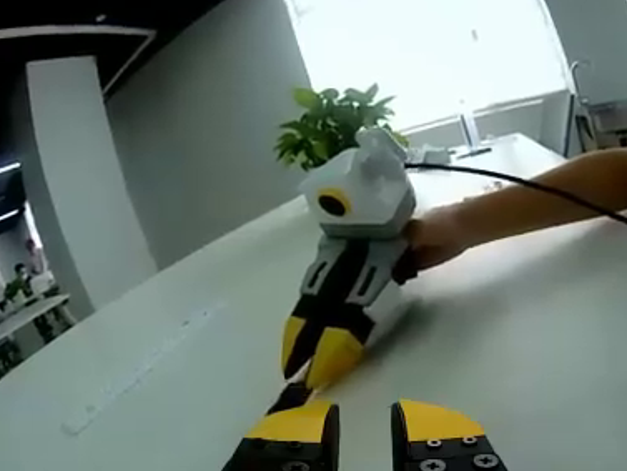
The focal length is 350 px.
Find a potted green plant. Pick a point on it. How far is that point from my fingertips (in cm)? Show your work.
Where the fingertips would meet: pixel (347, 377), depth ≈ 12.4 cm
Potted green plant: pixel (335, 114), depth ≈ 91.5 cm
Ahead = object depth − fingertip depth = 91.5 − 12.4 = 79.1 cm
Right of the fingertips ≈ -5.1 cm
Down from the fingertips ≈ -39.5 cm
Total distance = √(ahead² + right² + down²) = √(79.1² + (-5.1)² + (-39.5)²) = 88.6 cm
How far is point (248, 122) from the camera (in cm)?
256.1
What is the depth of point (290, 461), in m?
0.07
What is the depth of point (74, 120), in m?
1.99
